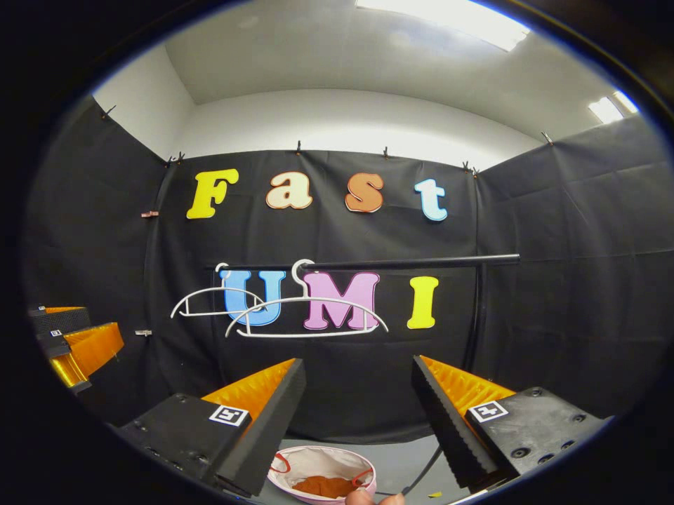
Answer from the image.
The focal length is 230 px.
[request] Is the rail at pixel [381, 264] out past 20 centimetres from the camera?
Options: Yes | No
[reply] Yes
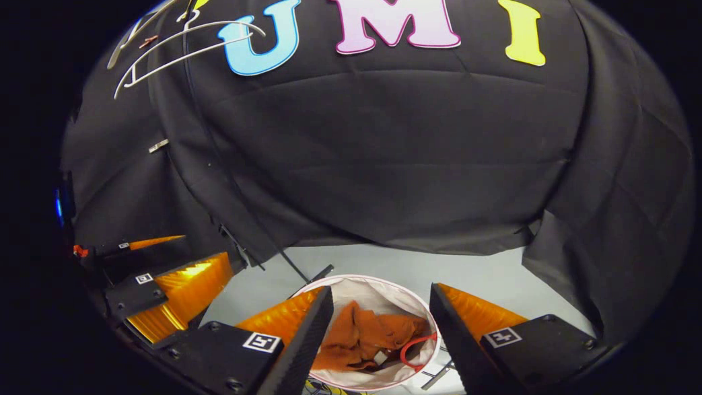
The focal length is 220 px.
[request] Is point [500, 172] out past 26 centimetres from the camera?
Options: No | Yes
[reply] Yes
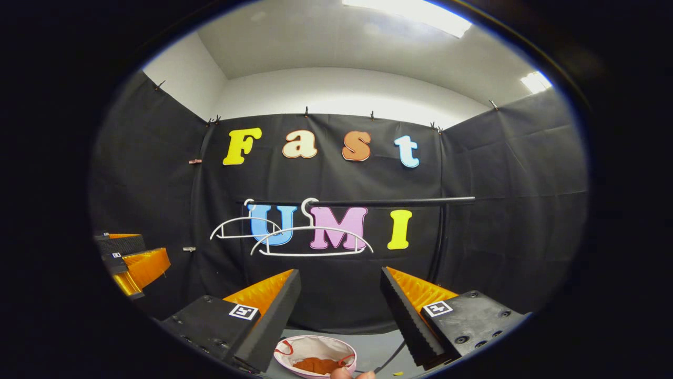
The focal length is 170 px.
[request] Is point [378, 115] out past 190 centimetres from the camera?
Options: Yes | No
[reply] No
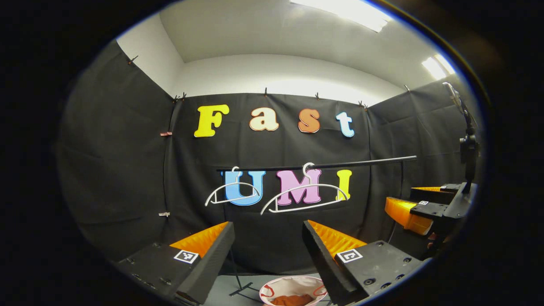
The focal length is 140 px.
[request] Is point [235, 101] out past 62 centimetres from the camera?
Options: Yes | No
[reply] Yes
